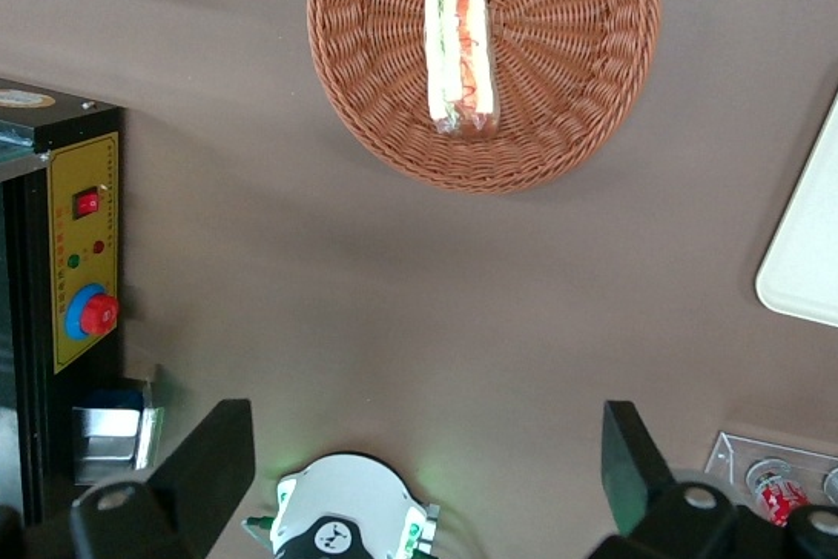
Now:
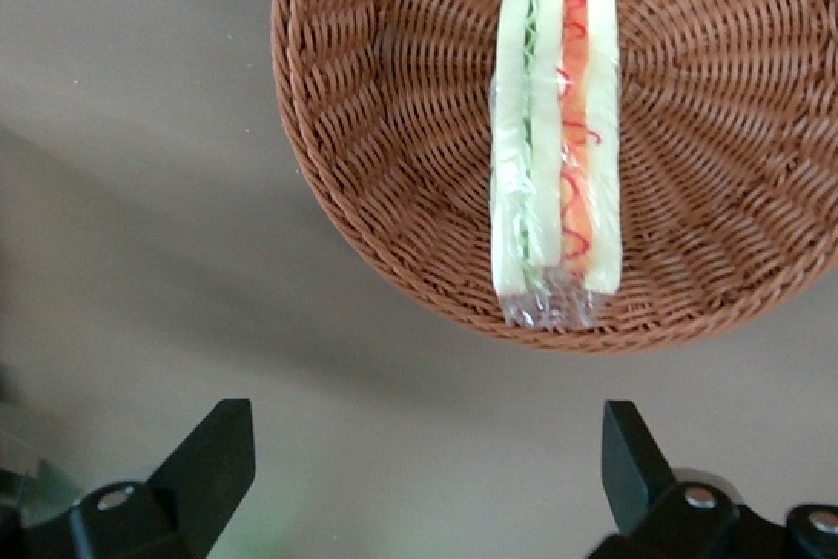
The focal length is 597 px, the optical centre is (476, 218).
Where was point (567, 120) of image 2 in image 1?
[461, 37]
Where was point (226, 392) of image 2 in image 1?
[283, 286]
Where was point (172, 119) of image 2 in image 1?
[247, 92]
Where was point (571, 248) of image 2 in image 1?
[466, 92]
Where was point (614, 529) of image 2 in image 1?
[562, 354]
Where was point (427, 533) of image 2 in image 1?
[434, 383]
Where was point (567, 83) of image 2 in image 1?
[459, 19]
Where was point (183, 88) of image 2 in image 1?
[253, 72]
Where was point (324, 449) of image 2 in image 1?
[355, 321]
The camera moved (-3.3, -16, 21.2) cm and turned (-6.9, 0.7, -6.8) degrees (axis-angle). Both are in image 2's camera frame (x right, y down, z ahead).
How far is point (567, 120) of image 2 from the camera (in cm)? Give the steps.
Match in image 1: (461, 37)
Lens distortion: small
With the camera's turn undone = (461, 37) rotated by (6.9, -0.7, 6.8) degrees = (480, -46)
Disparity in y = -46 - 120 = -166 px
Pixels from centre = -46 - 218 = -264 px
Depth = (focal length · move down - pixels from centre · move ahead) / disparity = (597 · (-16) - (-264) · 21.2) / (-166) = (-9552 - (-5596.8)) / (-166) = -3955.2 / (-166) = 23.8 cm
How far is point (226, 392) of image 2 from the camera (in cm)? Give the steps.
Match in image 1: (283, 286)
Lens distortion: small
With the camera's turn undone = (283, 286) rotated by (6.9, -0.7, 6.8) degrees = (273, 190)
Disparity in y = 190 - 392 = -202 px
Pixels from centre = 190 - 218 = -28 px
Depth = (focal length · move down - pixels from centre · move ahead) / disparity = (597 · (-16) - (-28) · 21.2) / (-202) = (-9552 - (-593.6)) / (-202) = -8958.4 / (-202) = 44.3 cm
